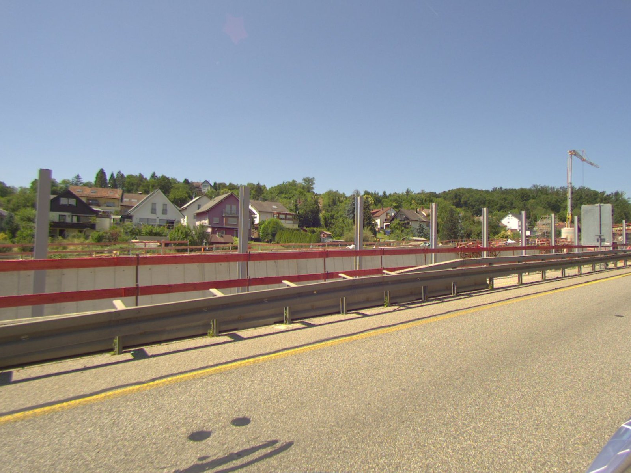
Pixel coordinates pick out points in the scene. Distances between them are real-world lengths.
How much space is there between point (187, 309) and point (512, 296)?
89.1ft

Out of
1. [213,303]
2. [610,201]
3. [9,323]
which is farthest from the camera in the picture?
[213,303]

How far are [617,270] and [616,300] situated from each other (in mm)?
10715

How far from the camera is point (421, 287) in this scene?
9.47 metres

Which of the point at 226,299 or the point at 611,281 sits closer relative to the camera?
the point at 611,281

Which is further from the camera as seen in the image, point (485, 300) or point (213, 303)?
point (213, 303)

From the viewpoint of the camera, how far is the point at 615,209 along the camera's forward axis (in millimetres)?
18985

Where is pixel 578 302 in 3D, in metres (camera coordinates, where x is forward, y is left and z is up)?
(8.79, -5.94, -1.43)

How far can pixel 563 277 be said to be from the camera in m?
14.2

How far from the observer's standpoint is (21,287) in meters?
25.4

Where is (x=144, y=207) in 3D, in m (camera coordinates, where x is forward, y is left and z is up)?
(78.38, 34.02, 5.57)

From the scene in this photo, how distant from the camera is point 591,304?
850cm

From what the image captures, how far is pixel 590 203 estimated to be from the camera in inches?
774

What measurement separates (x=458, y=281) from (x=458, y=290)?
0.21m

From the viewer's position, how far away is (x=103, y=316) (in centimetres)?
2795

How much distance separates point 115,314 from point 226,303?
8689 mm

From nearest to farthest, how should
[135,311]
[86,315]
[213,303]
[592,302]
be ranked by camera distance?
[592,302] < [86,315] < [135,311] < [213,303]

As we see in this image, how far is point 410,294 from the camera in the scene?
9.15 meters

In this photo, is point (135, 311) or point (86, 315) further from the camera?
point (135, 311)

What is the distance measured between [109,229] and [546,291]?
72.5 meters

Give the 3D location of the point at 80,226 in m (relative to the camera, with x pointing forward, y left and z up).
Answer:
(70.07, 41.81, 1.67)

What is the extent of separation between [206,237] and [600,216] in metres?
46.7

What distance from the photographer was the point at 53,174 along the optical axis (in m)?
8.65
